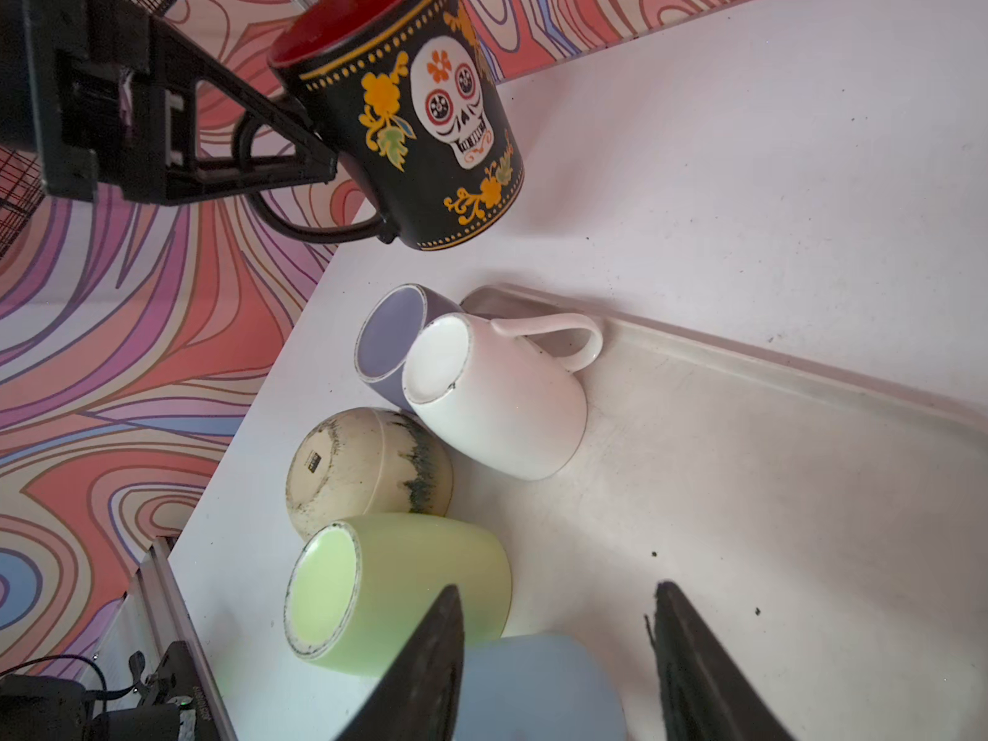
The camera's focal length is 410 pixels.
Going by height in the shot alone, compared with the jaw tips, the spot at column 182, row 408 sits higher.
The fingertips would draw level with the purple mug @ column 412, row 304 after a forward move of 0.218 m.
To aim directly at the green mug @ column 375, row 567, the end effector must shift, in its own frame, down.
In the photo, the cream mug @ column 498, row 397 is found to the left of the gripper.
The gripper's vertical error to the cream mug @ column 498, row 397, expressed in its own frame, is 0.025 m down.
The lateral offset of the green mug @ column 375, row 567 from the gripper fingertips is 0.082 m to the left.
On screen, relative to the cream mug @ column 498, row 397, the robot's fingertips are lower.
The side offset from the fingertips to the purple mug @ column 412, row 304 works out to 0.094 m to the left.
